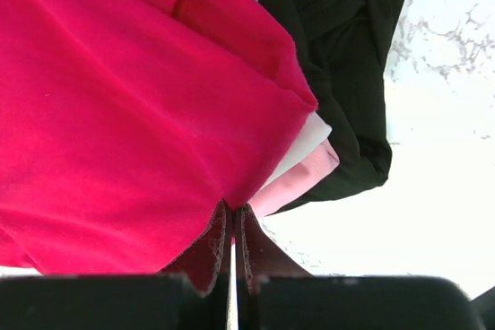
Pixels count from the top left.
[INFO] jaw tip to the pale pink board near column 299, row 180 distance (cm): 3.8
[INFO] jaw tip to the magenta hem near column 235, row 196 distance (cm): 0.7
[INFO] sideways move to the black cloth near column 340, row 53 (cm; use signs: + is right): +5.8
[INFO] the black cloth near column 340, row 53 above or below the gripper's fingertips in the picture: above
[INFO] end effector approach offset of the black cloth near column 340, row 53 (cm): 8.8
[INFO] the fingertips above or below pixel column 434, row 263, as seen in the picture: above
